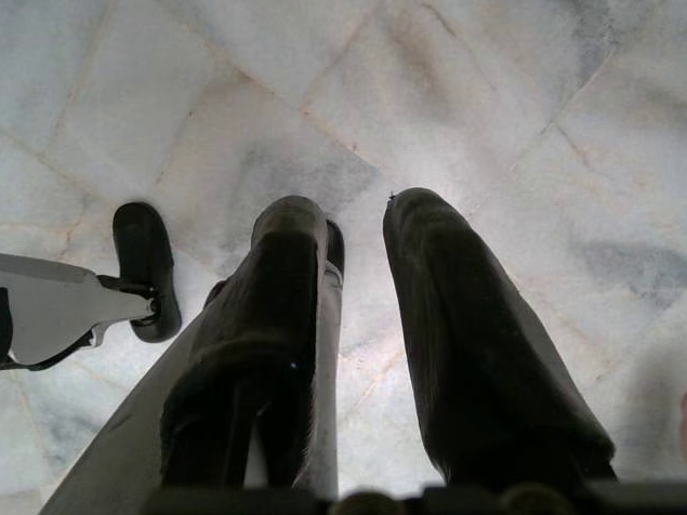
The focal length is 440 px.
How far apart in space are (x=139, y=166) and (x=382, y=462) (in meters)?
0.538

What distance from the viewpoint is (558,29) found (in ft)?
1.830

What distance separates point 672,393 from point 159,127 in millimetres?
813

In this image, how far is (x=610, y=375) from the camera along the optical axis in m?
0.639

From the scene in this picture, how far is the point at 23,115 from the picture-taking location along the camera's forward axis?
56.9 centimetres

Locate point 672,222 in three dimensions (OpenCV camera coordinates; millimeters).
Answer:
(451, -48, 602)

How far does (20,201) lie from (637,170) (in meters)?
0.831

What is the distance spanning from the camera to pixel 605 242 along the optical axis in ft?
1.990

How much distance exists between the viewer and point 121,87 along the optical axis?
0.562 metres

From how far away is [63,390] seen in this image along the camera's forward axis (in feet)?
2.080

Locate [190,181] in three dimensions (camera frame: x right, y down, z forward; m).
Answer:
(-0.202, -0.102, 0.583)

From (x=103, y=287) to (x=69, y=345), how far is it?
69mm

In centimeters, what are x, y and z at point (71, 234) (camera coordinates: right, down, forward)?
(-36.9, -3.2, 59.6)

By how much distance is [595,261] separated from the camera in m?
0.611

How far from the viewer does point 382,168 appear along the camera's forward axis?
58.1 cm

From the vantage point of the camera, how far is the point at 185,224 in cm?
59.3

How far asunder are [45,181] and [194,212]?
200 millimetres

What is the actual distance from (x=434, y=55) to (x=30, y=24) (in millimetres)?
510
